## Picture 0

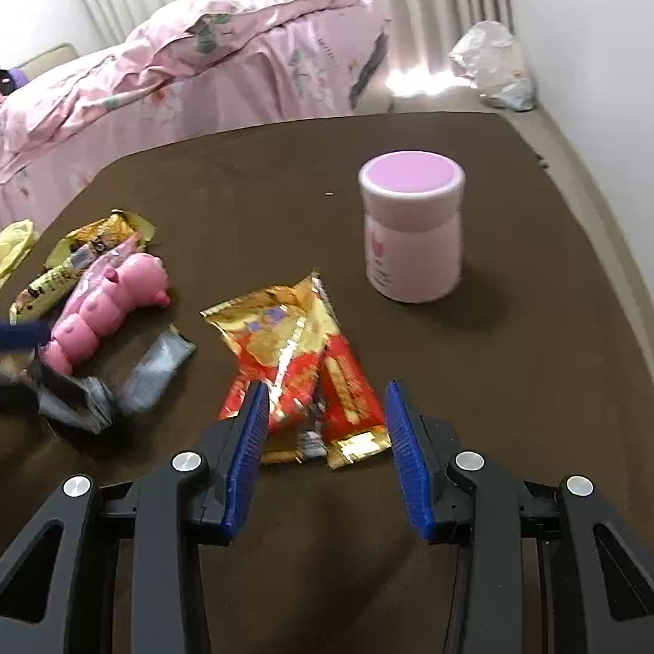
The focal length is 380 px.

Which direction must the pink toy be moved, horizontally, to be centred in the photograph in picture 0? right
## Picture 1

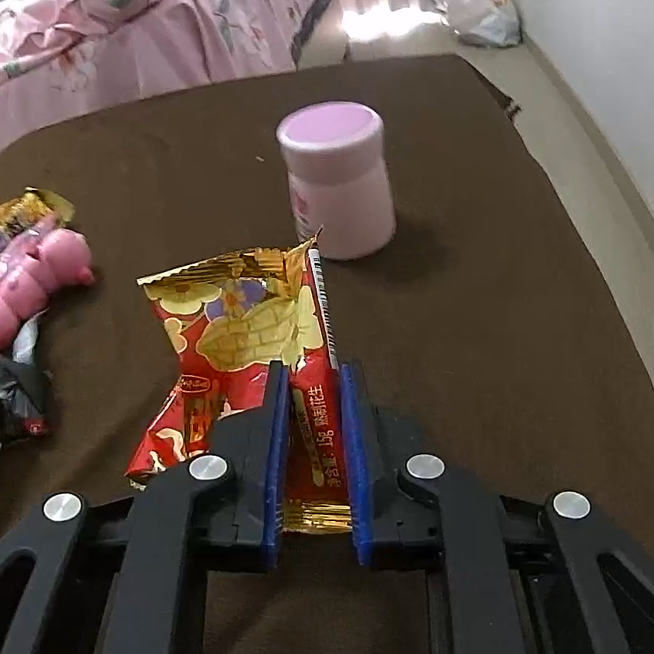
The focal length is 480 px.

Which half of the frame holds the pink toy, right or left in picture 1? left
